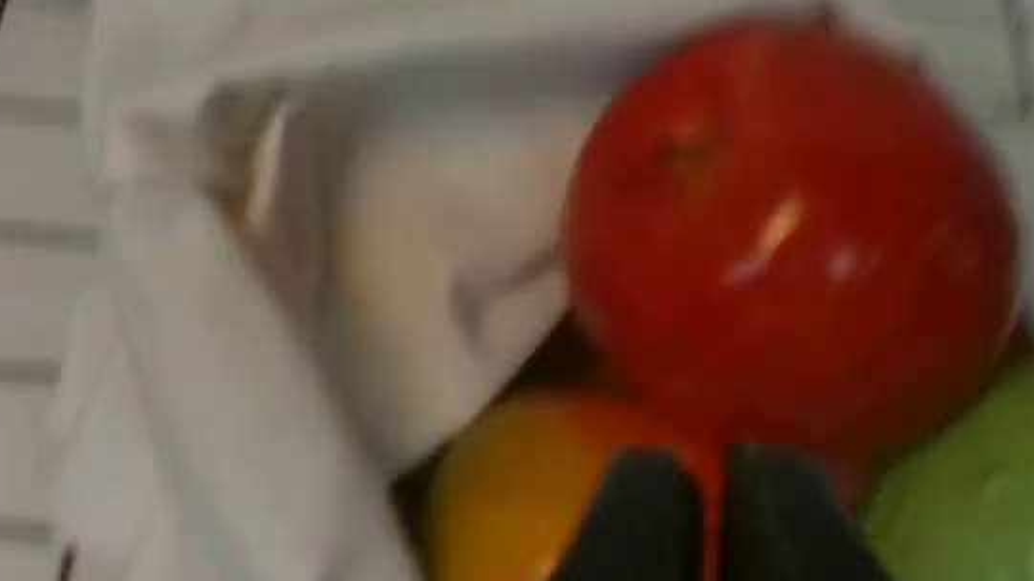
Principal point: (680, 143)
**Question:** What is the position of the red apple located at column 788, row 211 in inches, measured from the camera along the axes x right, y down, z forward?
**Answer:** (0.7, 0.4, 10.8)

